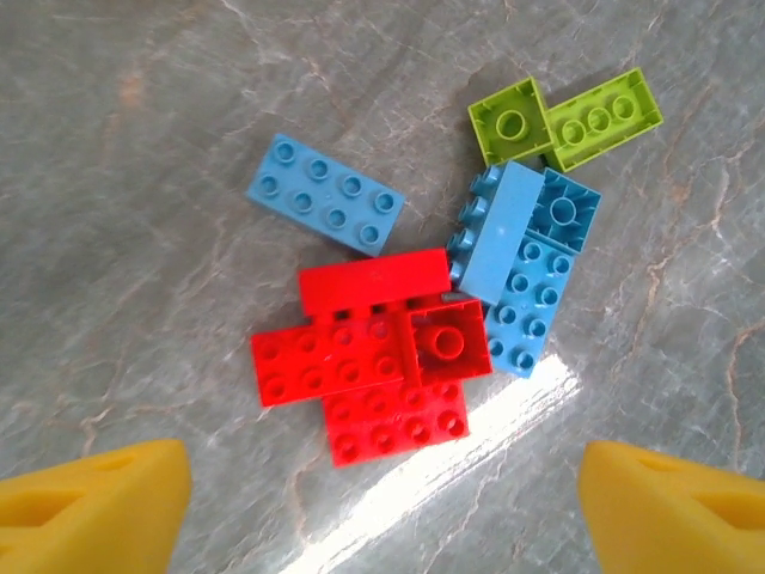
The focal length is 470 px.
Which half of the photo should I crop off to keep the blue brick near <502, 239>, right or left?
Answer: left
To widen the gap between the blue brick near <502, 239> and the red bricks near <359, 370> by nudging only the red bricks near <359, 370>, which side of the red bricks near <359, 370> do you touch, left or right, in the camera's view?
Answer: right
